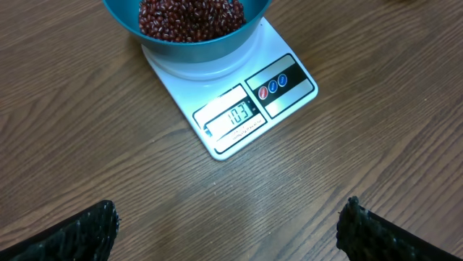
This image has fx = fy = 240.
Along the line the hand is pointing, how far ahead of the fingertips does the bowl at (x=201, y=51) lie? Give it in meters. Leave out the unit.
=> 0.152
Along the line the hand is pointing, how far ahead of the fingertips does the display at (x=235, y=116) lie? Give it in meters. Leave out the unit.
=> 0.176
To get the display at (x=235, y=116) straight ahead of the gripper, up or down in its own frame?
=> down
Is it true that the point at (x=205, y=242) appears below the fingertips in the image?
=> yes
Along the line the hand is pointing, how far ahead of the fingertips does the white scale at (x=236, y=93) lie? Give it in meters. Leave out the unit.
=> 0.192
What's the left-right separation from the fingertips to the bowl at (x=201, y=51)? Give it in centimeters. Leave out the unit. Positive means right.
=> -2.8
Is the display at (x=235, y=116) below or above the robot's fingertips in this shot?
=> above
